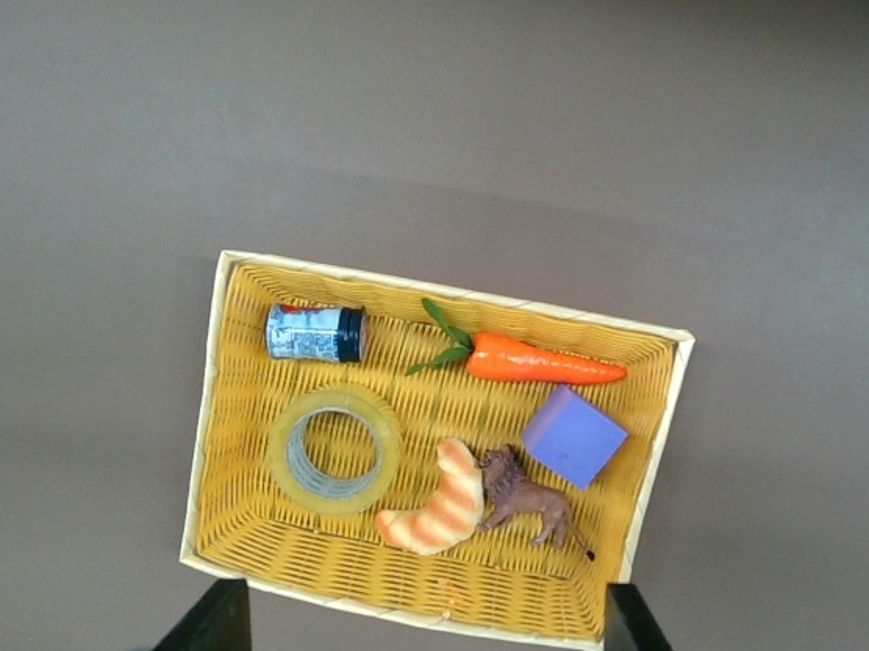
If a camera held a short fixed distance away must tile images to capture a whole object, which of the purple block seen at column 571, row 436 or the yellow basket seen at column 494, row 586 would need fewer tiles?
=> the purple block
From the camera's view, which of the two is not the rightmost: the carrot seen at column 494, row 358 or the tape?
=> the tape
Which is less likely to get stuck when fed through a small hole, the tape or the yellow basket seen at column 494, row 586?
=> the tape
To slide the tape away from the purple block seen at column 571, row 436, which way should I push it, right or left, from the camera's view?
=> left
In normalised coordinates running from -1 at the left edge to +1 at the right edge, is the purple block seen at column 571, row 436's horizontal coordinate negative or positive?
=> positive
